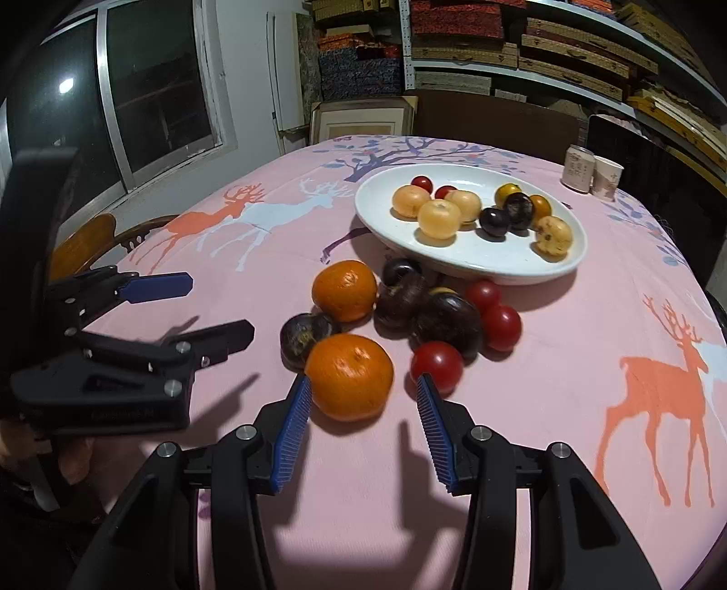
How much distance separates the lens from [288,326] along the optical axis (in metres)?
0.177

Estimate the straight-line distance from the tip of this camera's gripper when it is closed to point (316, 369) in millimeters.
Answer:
26

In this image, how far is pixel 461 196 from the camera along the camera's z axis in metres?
0.254

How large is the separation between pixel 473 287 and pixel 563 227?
0.129 metres

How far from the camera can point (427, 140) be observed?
615mm

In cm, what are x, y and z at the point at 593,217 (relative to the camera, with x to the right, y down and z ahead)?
(36.7, -14.8, 32.0)

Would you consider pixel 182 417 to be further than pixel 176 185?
No

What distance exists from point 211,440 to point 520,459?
0.160 metres

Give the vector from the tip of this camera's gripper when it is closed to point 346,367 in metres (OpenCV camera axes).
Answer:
(-0.010, -0.009, 0.001)

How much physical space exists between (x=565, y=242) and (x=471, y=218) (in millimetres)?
99

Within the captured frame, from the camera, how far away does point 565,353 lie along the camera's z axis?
0.542ft

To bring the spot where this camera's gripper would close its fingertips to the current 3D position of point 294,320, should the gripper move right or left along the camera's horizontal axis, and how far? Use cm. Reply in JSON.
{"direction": "left", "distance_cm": 4.7}

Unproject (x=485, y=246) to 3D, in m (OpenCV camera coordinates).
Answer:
(0.116, -0.061, 0.250)

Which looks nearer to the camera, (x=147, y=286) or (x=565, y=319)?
(x=147, y=286)

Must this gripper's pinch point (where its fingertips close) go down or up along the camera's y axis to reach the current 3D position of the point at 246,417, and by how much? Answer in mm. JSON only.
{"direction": "down", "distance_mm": 29}

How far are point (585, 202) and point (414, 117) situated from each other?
1140 millimetres

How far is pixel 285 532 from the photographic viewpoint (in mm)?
102

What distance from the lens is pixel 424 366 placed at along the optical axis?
0.476 ft

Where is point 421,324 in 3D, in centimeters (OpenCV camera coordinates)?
(3.4, 0.9, 16.7)

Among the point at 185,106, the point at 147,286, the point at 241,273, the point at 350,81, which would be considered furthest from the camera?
the point at 350,81

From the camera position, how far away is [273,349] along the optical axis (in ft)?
0.616

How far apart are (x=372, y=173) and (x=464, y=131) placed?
1045 mm

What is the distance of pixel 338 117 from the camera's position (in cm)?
131.8

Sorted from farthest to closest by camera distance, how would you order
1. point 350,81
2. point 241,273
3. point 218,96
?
point 350,81 → point 218,96 → point 241,273

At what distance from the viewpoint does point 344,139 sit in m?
0.654

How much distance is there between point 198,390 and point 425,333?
157mm
